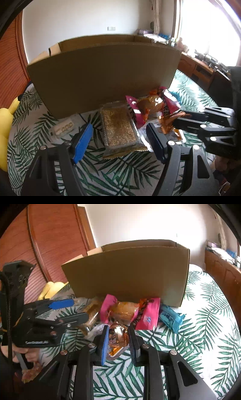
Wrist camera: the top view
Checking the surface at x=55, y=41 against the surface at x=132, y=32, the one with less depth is the surface at x=55, y=41.
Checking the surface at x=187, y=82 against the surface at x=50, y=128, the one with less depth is the surface at x=50, y=128.
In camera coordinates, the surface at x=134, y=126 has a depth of 13.8cm.
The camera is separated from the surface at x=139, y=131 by 14.5cm.
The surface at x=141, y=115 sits 14.8cm from the camera.
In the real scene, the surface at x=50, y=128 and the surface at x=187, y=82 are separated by 45.0cm, point to point.
